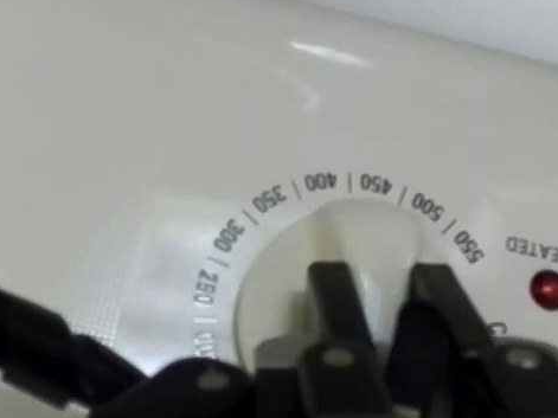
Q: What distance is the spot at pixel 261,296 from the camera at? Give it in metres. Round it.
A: The spot at pixel 261,296 sits about 0.18 m away.
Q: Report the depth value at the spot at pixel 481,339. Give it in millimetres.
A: The depth is 144 mm.
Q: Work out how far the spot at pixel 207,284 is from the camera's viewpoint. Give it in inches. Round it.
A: 7 in.
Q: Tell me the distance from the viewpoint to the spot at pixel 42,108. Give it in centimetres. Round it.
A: That's 19 cm.
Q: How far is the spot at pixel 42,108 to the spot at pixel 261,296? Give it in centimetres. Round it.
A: approx 7 cm
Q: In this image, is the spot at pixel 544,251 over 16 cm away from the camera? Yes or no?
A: Yes
